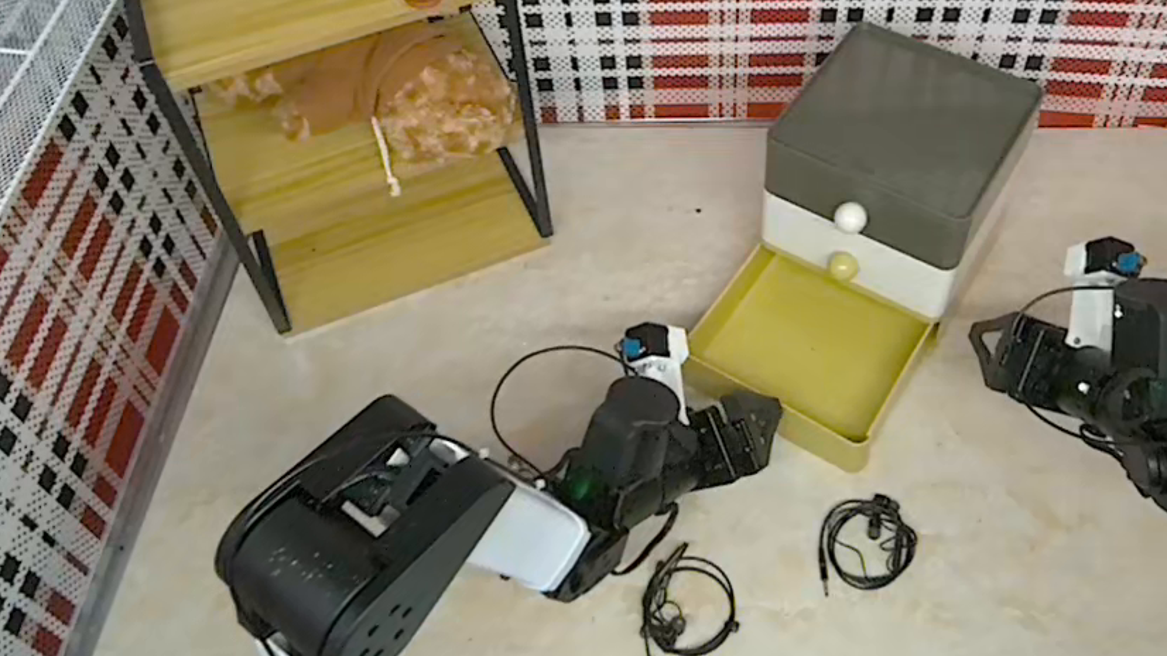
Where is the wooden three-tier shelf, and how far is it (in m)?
(353, 139), 0.968 m
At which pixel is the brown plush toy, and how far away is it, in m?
(433, 94), 0.899 m
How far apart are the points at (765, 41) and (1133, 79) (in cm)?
44.3
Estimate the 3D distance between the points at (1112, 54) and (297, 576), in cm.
104.7
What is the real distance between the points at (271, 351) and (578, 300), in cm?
31.3
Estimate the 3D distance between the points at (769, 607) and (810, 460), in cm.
14.8
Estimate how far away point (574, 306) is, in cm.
108.5
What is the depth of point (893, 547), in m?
0.91
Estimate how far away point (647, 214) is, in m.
1.16
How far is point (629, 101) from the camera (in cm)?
128.1
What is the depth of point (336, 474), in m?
0.54
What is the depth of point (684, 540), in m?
0.91
